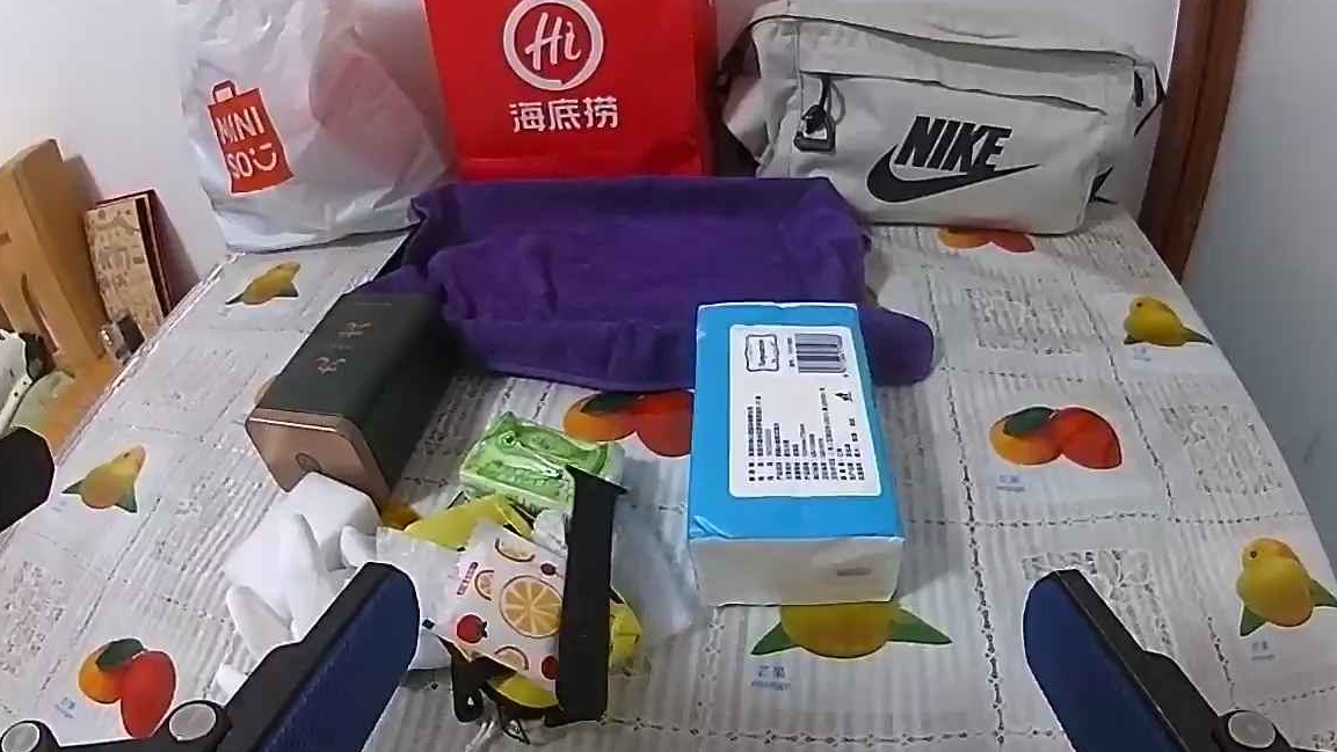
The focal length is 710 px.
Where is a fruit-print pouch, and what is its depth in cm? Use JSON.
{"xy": [511, 599], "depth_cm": 25.5}
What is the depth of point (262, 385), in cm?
44.4
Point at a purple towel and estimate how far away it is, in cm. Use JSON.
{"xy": [638, 275], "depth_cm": 52.5}
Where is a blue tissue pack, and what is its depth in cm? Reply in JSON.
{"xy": [789, 431], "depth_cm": 31.9}
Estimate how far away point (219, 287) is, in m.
0.552
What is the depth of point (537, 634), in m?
0.248
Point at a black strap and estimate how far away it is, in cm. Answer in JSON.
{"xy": [587, 599], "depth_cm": 27.3}
